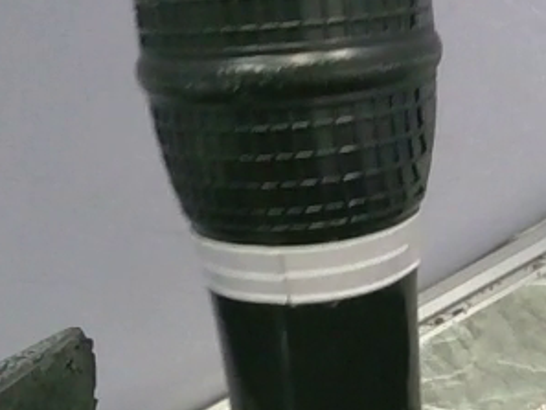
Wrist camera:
Give the depth of the surface at (45, 346) relative to the camera. Answer in inches. Round it. Digits only.
5
For the log: distance between the surface at (192, 129) and the surface at (144, 381)? Answer in inches. Round it. Digits only.
15
Say whether the surface at (144, 381) sits closer to the lens than the surface at (390, 190) does.
no
Depth order question: does the surface at (6, 302) come after the surface at (192, 129) going away from the camera?
yes
Need depth of the surface at (120, 127) from the camera. Answer in inches. Round it. Digits only.
12
how far away is the surface at (46, 146) from the camera in this shot
Answer in inches. Round it. Digits only.
12
